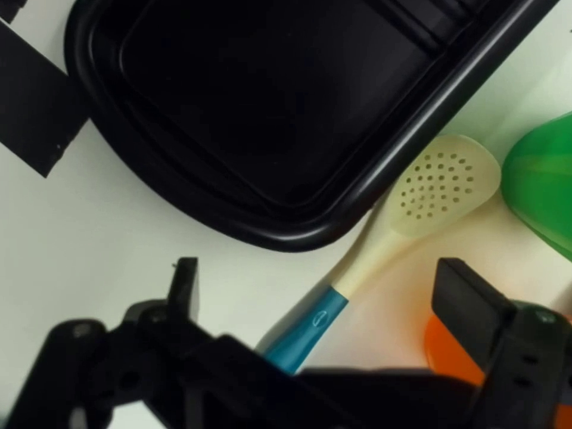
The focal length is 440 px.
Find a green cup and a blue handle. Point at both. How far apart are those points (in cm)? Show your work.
Green cup: at (555, 159), depth ≈ 15.5 cm
Blue handle: at (288, 352), depth ≈ 22.8 cm
Difference in the image plane ≈ 12.5 cm
Depth difference = 22.8 − 15.5 = 7.3 cm
Distance = √(difference in the image plane² + depth difference²) = √(12.5² + 7.3²) = 14.5 cm
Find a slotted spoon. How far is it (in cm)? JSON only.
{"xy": [449, 182], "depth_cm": 20.7}
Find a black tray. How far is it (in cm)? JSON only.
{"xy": [271, 102], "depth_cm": 20.8}
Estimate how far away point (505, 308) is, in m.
0.124
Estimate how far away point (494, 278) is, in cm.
22.2
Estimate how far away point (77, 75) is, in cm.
18.9
